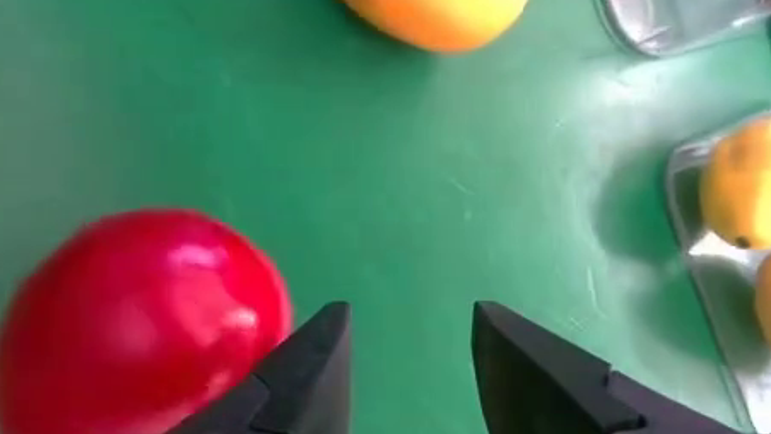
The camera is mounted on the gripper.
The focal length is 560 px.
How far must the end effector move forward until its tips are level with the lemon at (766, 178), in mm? Close to 144 millimetres.
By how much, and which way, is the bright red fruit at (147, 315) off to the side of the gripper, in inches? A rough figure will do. 2 inches left, more or less.
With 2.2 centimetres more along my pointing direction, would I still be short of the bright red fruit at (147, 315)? No
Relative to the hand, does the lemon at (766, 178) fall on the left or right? right
